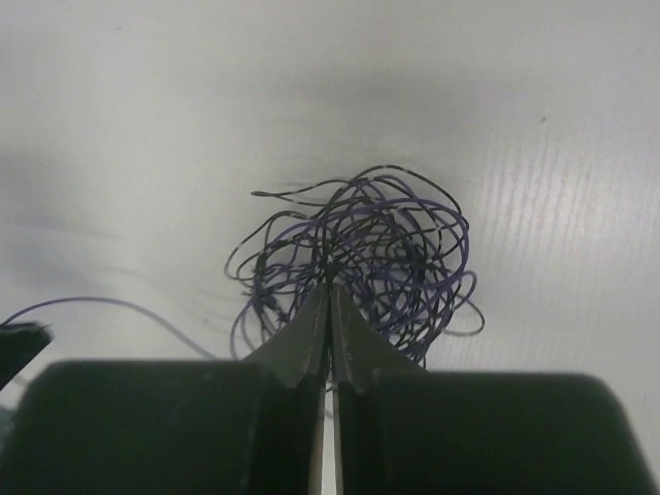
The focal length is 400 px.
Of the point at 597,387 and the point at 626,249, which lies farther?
the point at 626,249

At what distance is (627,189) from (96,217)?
327 millimetres

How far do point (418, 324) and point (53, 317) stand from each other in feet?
0.91

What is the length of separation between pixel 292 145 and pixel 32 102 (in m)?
0.20

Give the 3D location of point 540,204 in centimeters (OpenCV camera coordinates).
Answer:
(11.2, -2.3, 21.4)

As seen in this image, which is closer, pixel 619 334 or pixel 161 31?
pixel 619 334

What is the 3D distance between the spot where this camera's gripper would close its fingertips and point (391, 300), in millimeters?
76

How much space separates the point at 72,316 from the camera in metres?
0.30

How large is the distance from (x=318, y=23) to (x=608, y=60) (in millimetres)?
151

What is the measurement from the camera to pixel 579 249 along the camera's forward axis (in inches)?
8.40

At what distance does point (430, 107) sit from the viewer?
0.22 metres

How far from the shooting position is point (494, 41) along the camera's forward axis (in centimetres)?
20.7

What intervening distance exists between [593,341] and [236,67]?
10.17 inches

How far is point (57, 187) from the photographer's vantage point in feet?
0.94

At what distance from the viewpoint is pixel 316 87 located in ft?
0.76

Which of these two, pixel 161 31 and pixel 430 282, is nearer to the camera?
pixel 430 282

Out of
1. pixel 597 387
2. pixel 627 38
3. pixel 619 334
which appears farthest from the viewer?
pixel 619 334

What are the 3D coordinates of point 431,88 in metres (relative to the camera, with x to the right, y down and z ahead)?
(0.054, -0.086, 0.218)

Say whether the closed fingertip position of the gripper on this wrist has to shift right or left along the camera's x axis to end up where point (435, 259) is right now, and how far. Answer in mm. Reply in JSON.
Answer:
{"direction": "right", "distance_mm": 57}

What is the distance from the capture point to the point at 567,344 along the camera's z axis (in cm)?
22.3

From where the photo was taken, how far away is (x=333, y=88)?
230 mm

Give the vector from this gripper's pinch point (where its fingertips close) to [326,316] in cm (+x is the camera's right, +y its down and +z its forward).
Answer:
(0.0, 0.2, -3.2)

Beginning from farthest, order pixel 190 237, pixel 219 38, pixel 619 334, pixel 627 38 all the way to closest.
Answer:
pixel 190 237
pixel 219 38
pixel 619 334
pixel 627 38

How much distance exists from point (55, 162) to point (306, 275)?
203mm

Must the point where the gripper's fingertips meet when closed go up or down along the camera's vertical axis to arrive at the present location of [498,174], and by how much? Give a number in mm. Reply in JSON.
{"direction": "up", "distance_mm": 57}

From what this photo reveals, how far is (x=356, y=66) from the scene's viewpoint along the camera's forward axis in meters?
0.23

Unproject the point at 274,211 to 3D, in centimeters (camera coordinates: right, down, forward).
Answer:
(-3.5, -2.2, 25.0)
